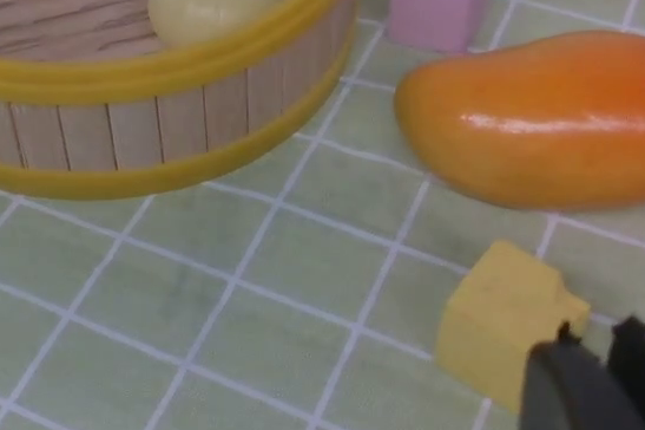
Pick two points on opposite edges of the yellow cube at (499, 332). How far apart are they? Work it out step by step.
Physical span ≈ 4.8 cm
Opposite edges: (460, 380), (554, 268)
Apparent span = sqrt((554 - 460)^2 + (380 - 268)^2) = 146 px
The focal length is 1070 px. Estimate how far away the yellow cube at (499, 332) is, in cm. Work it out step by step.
Distance = focal length * physical span / apparent span = 1070 * 4.8 / 146 = 35.2 cm
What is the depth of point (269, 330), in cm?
38.1
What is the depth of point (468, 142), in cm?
38.9
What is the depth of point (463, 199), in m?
0.41
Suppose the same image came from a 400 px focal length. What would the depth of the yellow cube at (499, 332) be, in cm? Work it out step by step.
Distance = focal length * physical span / apparent span = 400 * 4.8 / 146 = 13.2 cm
